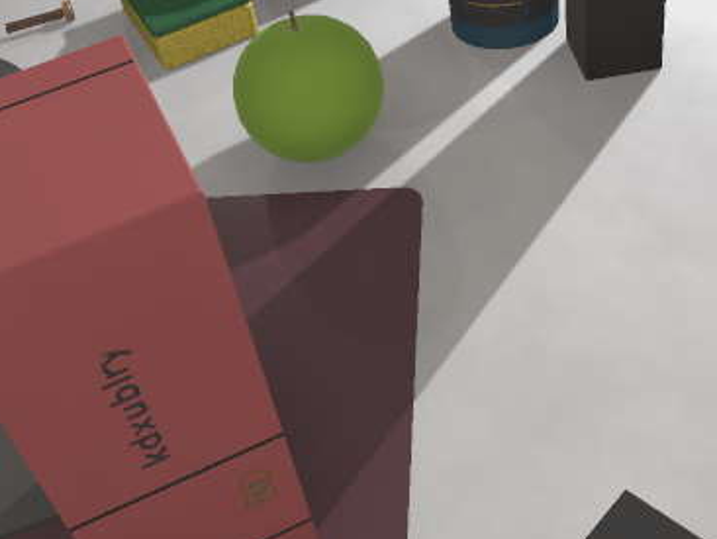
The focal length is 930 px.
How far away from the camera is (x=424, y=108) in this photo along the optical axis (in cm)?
50.9

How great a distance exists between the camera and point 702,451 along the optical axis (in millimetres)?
346

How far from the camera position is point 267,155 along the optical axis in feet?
1.642

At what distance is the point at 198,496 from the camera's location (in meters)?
0.285

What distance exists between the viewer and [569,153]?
0.466m

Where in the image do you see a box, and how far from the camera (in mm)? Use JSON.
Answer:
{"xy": [108, 332], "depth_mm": 230}

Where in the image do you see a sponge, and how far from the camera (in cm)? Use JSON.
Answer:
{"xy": [185, 4], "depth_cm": 57.4}

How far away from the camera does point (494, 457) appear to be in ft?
1.165

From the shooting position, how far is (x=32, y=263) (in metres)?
0.207

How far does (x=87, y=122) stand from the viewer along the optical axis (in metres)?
0.243
